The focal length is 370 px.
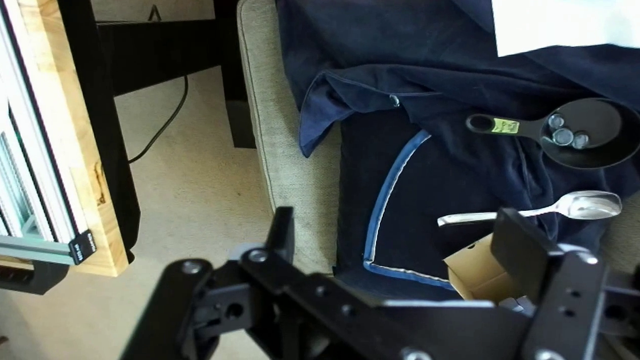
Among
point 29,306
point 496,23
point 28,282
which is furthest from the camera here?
point 29,306

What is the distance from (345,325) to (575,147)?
468mm

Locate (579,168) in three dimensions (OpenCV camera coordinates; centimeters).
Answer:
(29.2, -1.3, 41.7)

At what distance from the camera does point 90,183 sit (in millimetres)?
516

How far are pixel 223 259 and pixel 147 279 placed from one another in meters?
0.42

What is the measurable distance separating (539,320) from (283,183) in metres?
0.67

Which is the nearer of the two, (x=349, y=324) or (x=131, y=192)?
(x=349, y=324)

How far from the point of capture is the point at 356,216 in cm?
61.6

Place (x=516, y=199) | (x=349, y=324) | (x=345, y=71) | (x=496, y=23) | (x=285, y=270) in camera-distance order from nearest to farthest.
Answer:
(x=349, y=324), (x=285, y=270), (x=496, y=23), (x=516, y=199), (x=345, y=71)

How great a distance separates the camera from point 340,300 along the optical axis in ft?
0.29

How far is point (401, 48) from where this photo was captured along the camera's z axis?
457 millimetres

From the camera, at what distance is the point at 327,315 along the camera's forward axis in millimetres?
83

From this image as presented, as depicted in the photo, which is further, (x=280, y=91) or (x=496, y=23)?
(x=280, y=91)

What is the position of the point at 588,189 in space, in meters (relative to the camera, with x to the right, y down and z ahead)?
(0.320, 0.011, 0.440)

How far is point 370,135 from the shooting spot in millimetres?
562

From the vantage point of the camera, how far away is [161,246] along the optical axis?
154.9cm

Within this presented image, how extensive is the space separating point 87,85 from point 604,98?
2.034 feet

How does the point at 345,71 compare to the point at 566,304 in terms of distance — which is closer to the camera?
the point at 566,304

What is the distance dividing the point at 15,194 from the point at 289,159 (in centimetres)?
42.4

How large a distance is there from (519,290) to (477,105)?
0.24 metres

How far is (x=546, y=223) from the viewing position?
18.05 inches

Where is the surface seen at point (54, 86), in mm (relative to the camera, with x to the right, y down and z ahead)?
(-325, -115, 458)

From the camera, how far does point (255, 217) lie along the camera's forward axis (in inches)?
54.44
